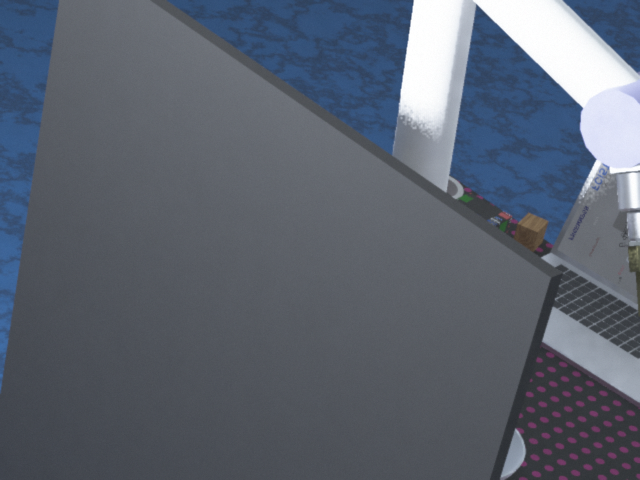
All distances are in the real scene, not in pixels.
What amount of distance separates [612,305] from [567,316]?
9.2 centimetres

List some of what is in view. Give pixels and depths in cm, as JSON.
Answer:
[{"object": "block", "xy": [531, 231], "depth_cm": 340.3}]

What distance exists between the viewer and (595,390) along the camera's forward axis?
10.246 feet

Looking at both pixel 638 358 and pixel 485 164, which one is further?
pixel 485 164

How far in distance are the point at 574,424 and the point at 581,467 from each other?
9.9 cm

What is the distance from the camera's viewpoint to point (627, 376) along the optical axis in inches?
123.97

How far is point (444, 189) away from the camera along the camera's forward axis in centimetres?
299.5

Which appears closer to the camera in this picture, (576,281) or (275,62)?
(576,281)

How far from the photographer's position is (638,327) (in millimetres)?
3269

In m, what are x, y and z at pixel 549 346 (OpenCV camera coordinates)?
(0.338, 0.157, 3.181)

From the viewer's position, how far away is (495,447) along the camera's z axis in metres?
2.400

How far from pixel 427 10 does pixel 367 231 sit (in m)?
0.495

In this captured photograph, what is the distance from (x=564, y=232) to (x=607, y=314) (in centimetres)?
17.8

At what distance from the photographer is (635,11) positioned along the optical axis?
6.156 meters

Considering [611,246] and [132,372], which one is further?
[611,246]

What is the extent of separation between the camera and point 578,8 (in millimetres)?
6094

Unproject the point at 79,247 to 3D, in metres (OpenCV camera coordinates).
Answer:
(-0.321, 0.010, 2.882)

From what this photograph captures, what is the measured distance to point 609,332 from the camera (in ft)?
10.632
